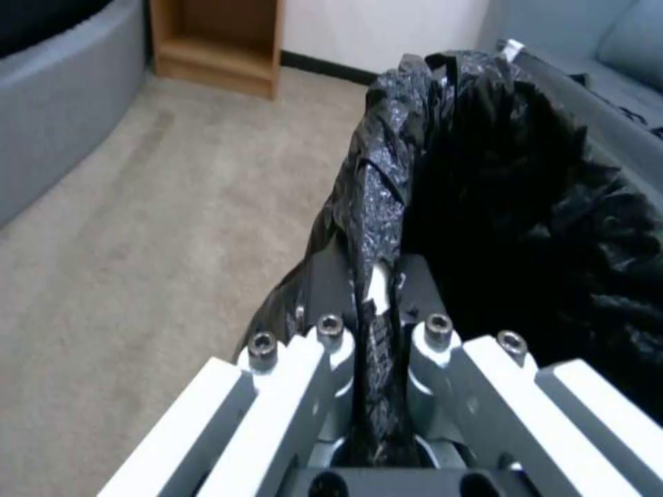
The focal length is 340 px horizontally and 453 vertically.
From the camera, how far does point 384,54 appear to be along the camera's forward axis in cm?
145.6

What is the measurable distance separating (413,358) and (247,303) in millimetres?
556

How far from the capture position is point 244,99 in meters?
1.158

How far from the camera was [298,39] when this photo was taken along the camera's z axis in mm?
1408

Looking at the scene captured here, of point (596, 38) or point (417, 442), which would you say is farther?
point (596, 38)

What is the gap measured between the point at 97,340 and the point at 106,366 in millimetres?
44

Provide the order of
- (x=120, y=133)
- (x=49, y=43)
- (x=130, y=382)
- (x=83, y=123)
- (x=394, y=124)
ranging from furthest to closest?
(x=120, y=133) > (x=83, y=123) > (x=49, y=43) > (x=130, y=382) > (x=394, y=124)

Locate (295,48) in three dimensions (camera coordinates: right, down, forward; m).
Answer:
(-0.150, -0.630, 1.425)

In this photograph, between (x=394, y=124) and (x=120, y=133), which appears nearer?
(x=394, y=124)

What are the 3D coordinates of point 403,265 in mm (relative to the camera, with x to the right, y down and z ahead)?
(25, 5, 115)

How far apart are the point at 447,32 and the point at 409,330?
5.172 feet

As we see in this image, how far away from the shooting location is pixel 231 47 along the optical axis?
125.7 centimetres

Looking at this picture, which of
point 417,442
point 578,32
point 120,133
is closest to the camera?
point 417,442

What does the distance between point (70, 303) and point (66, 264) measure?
78 mm

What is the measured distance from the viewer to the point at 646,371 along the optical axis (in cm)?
21.0

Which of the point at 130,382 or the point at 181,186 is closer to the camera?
the point at 130,382

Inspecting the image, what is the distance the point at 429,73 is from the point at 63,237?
28.20 inches

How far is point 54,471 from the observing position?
398 millimetres

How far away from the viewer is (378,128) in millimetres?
139

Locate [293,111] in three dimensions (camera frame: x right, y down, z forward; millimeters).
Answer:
(-131, -356, 1181)

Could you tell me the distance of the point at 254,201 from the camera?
810 millimetres

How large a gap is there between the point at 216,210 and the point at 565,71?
986 millimetres

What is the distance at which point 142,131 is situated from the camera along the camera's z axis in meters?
0.901
